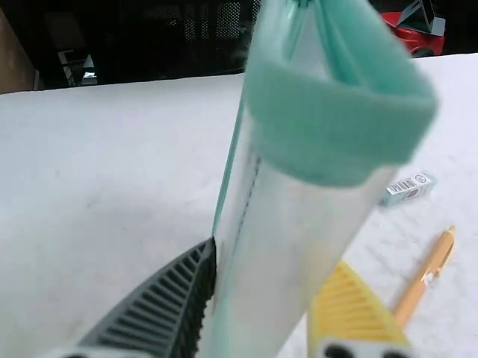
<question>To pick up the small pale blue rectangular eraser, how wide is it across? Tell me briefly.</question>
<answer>Best guess: 2.1 cm.</answer>
